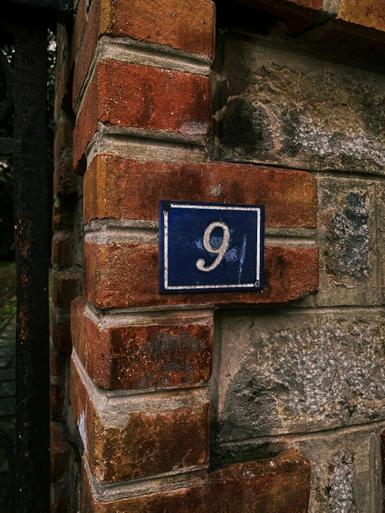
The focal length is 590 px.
- Test: the blue enamel house number sign at 210,246 width greater than 170 millimetres?
- no
- Looking at this picture, how long is the red brick at 142,278 (millimeters)?
- 237 millimetres
- Estimate the distance between the camera and the white numeral on sign at 211,248. In millimeters, please.
- 620 millimetres
- What length does the white numeral on sign at 211,248 have (millimeters)?
- 55 millimetres
- How far would I have to move to get from the red brick at 142,278 to the blue enamel house number sign at 210,246 in a straight line (millimeters)?
- 81 millimetres
